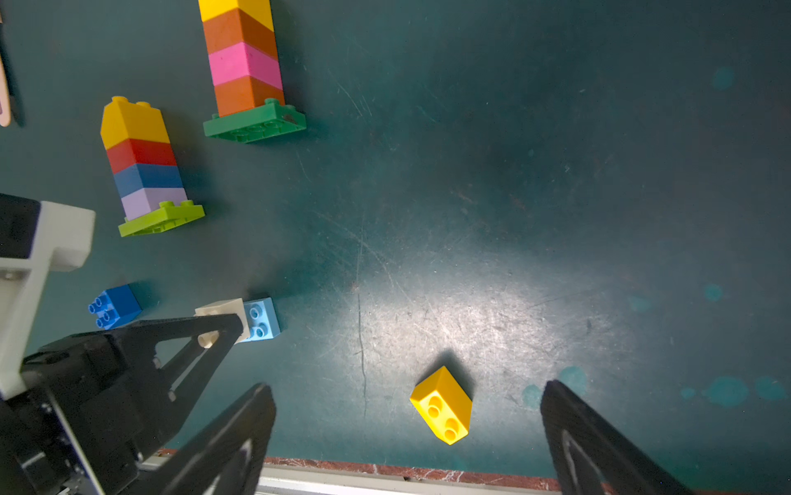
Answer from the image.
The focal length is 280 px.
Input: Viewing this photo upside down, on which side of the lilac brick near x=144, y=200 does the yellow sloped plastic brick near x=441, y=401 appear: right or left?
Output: left
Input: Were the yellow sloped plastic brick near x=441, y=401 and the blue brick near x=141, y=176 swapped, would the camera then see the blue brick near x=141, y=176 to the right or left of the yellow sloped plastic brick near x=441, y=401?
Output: right
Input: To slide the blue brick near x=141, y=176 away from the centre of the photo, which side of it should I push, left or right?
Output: right
